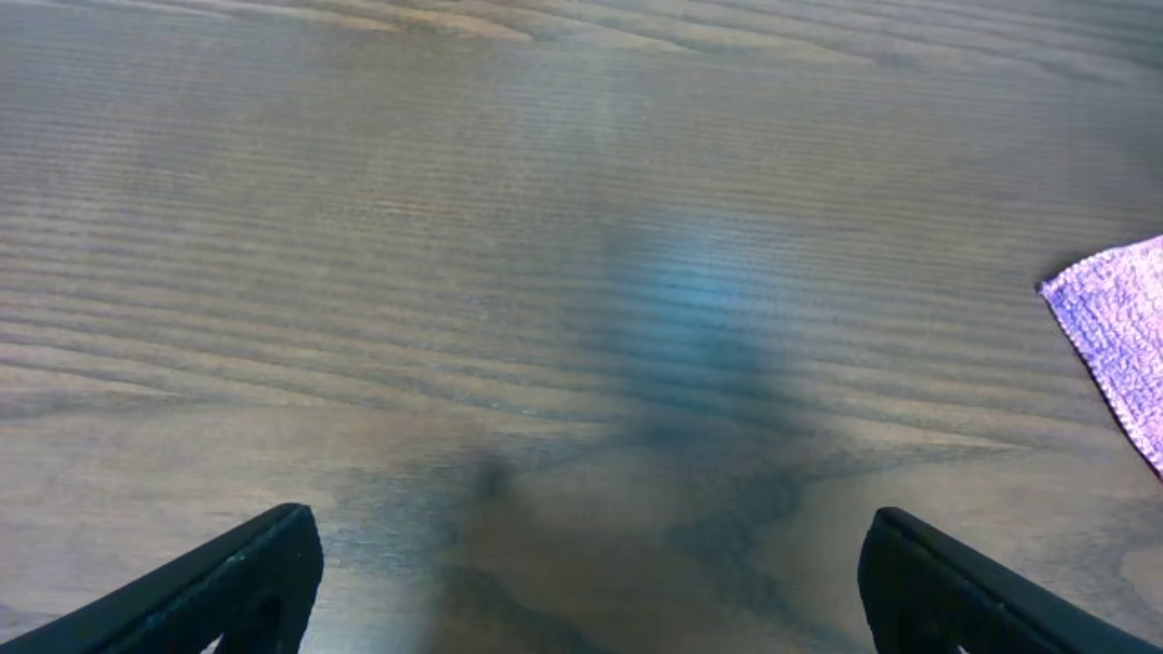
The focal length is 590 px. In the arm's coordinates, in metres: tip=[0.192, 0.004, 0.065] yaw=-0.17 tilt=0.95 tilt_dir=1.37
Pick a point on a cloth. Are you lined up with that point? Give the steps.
Cloth: at (1103, 297)
Where the gripper would land if it went straight down: (567, 583)
Offset right in the picture ≈ 0.197 m
Offset up in the picture ≈ 0.100 m
Picture right, in the arm's axes = (cos(yaw), sin(yaw)) = (cos(-0.17), sin(-0.17)) = (0.986, -0.169)
Picture up, in the arm's axes = (-sin(yaw), cos(yaw)) = (0.169, 0.986)
Move = offset right × picture right + offset up × picture up = 0.197 × (0.986, -0.169) + 0.100 × (0.169, 0.986) = (0.211, 0.065) m
Goal = tip + move = (0.192, 0.004) + (0.211, 0.065) = (0.403, 0.069) m
Distance to move = √(0.211² + 0.065²) = 0.221 m
Lined up (within 0.02 m)? 0.221 ≥ 0.02, so no
